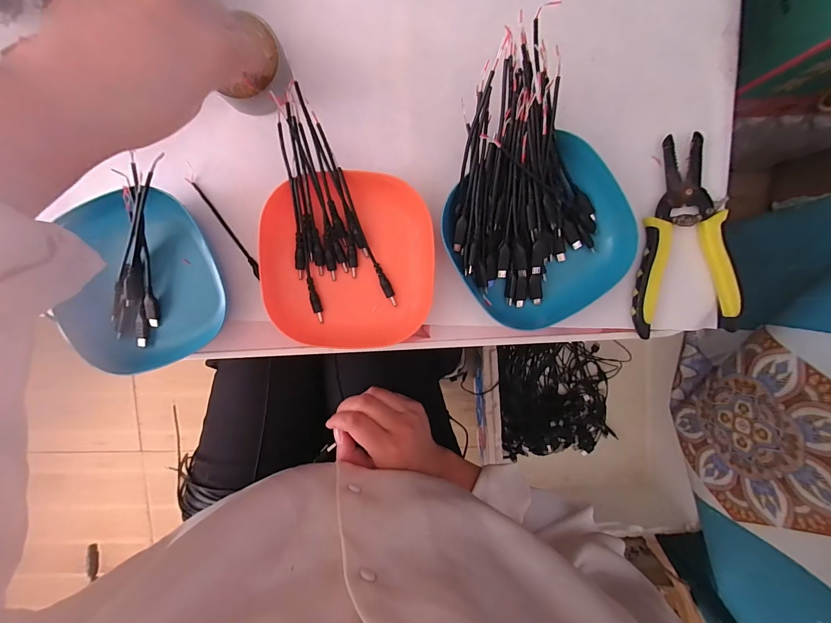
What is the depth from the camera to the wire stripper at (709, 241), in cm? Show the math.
Opposite edges: (695, 131), (722, 327)
Real size parallel to the image plane ≈ 16.8 cm
Apparent size = √((722 - 695)² + (327 - 131)²) = 198 px
Focal length ≈ 350 px
Distance = focal length · real size / apparent size = 350 · 16.8 / 198 = 29.7 cm
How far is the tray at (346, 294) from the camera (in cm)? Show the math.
Opposite edges: (346, 170), (346, 349)
Real size parallel to the image plane ≈ 15.1 cm
Apparent size = 349 - 170 = 179 px
Distance = focal length · real size / apparent size = 350 · 15.1 / 179 = 29.5 cm
